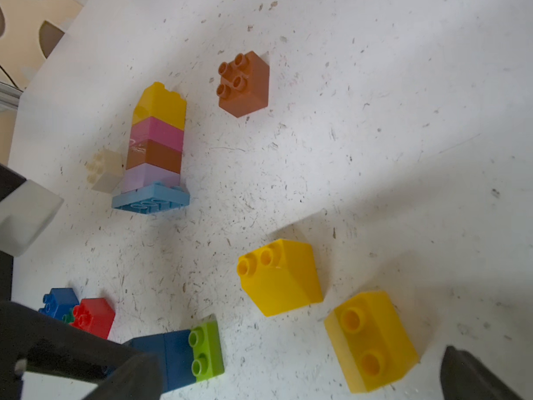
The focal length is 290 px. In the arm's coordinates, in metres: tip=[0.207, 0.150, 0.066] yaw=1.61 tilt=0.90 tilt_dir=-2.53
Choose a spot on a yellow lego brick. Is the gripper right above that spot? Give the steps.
Yellow lego brick: pixel (278, 274)
Where the gripper would land: (344, 354)
Gap right in the picture ≈ -0.035 m
Gap up in the picture ≈ 0.031 m
Picture right, in the arm's axes = (cos(yaw), sin(yaw)) = (cos(1.61), sin(1.61)) = (-0.039, 0.999)
Picture up, in the arm's axes = (-sin(yaw), cos(yaw)) = (-0.999, -0.039)
Move = gap right · picture right + gap up · picture up = -0.035 · (-0.039, 0.999) + 0.031 · (-0.999, -0.039) = (-0.030, -0.036) m
Target = tip + move = (0.207, 0.150) + (-0.030, -0.036) = (0.177, 0.114) m
Distance to move = √((-0.030)² + (-0.036)²) = 0.047 m
Lined up (within 0.02 m)? 0.047 ≥ 0.02, so no
